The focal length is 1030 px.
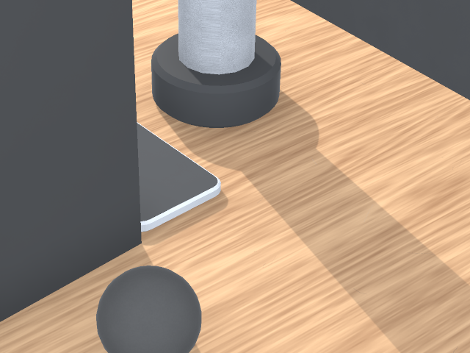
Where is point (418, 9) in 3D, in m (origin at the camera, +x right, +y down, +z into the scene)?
(0.161, -0.146, 0.904)

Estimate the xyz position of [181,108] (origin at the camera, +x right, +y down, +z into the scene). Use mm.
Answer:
(-38, -48, 731)

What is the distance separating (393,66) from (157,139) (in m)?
0.22

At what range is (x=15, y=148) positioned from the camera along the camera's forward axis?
524 millimetres

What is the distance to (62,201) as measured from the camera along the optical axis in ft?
1.86

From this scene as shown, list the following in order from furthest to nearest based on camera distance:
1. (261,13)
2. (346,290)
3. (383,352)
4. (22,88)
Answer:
1. (261,13)
2. (346,290)
3. (383,352)
4. (22,88)

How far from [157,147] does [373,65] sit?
0.686 feet

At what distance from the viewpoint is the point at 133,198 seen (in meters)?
0.61

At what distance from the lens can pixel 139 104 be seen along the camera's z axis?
76.1 centimetres

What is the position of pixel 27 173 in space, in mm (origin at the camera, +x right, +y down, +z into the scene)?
(-108, -2, 538)

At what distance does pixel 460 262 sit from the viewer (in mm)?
624

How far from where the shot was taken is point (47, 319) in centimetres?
57.6

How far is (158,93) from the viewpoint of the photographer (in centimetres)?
74.5

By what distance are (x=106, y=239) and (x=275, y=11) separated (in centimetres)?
35.0

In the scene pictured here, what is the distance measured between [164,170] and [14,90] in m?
0.19

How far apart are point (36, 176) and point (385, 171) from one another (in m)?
0.26

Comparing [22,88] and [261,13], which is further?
[261,13]

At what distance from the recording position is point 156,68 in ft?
2.43

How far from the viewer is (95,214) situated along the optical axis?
590 mm

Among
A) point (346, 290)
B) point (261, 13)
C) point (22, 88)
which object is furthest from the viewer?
point (261, 13)

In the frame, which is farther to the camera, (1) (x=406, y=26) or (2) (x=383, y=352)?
(1) (x=406, y=26)

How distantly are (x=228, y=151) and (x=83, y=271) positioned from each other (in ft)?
0.51

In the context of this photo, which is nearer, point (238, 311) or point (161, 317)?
point (161, 317)
